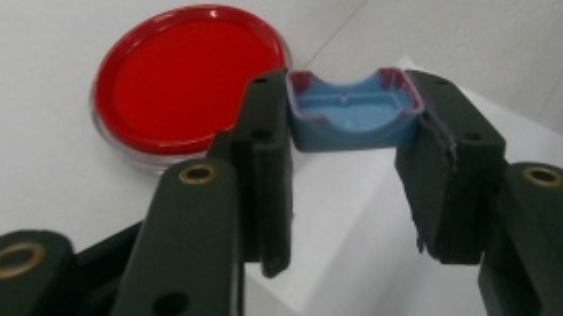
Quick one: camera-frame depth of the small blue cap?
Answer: 8.0 centimeters
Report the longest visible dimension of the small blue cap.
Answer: 2.3 centimeters
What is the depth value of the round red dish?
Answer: 17.4 centimeters
